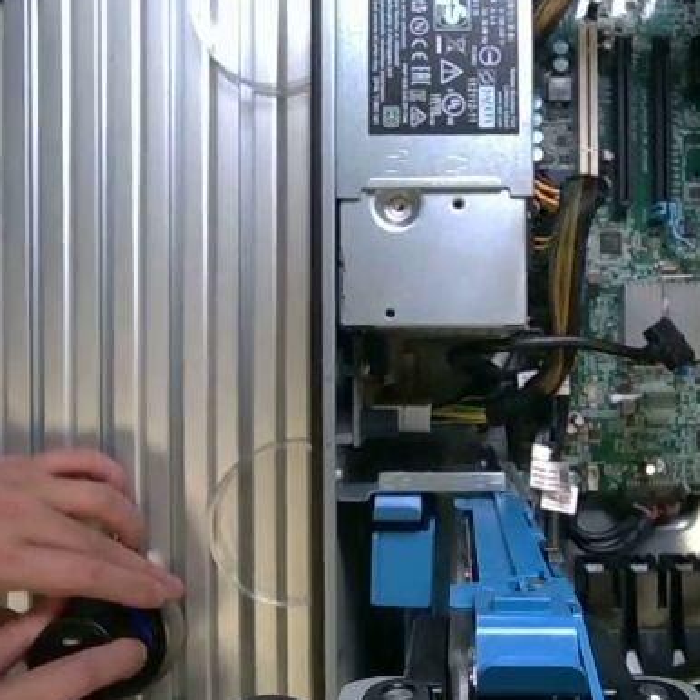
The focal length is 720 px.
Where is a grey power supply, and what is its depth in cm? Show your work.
Location: (430, 126)
Edge pixels: (338, 126), (532, 126)
Size in pixels = 532 - 338 = 194 px
Real size ≈ 6.5 cm
Distance = focal length · real size / size in pixels = 720 · 6.5 / 194 = 24.1 cm
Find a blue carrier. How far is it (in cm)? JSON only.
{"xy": [528, 651], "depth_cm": 11.2}
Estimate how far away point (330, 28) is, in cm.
23.7
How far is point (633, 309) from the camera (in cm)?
37.9
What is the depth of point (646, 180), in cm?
38.8
